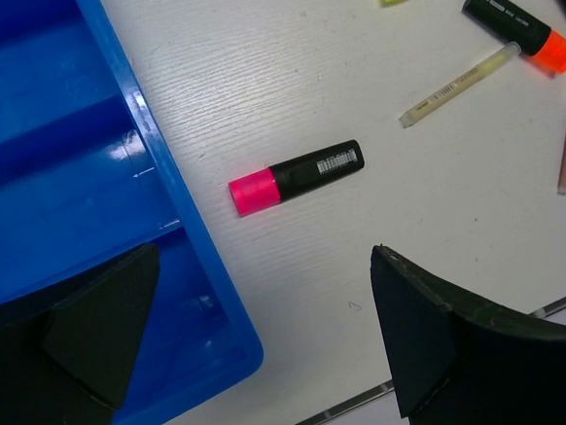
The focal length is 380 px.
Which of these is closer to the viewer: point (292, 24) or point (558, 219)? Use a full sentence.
Looking at point (292, 24) and point (558, 219), what sits nearer the lens is point (292, 24).
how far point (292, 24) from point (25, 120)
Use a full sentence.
Measured point to point, point (292, 24) and point (25, 120) are 20.2 cm apart.
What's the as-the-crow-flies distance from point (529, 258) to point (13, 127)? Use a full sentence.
The Euclidean distance from point (529, 258) to point (13, 127) measures 42.7 cm.
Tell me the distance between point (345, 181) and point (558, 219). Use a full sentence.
In the real scene, point (345, 181) and point (558, 219) are separated by 20.8 cm, point to point.
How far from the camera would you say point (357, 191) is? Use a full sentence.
The distance from the camera to point (357, 191) is 30.8 cm.
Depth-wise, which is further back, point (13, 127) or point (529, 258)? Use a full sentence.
When point (13, 127) and point (529, 258) are compared by camera distance, the farther is point (529, 258).
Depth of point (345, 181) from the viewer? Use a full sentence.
Point (345, 181) appears at a camera distance of 30.6 cm.
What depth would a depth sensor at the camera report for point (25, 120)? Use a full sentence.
The depth of point (25, 120) is 25.4 cm.
